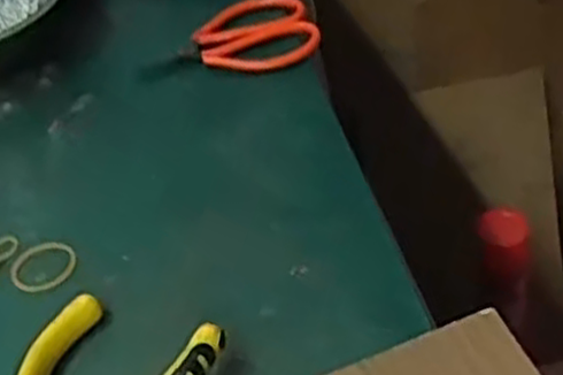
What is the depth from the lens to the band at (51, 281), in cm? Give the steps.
Edge pixels: (10, 266), (76, 266)
Real size across the line of sight ≈ 3.2 cm
Apparent size = 76 − 10 = 66 px
Focal length ≈ 840 px
Depth = focal length × real size ÷ apparent size = 840 × 3.2 ÷ 66 = 40.7 cm
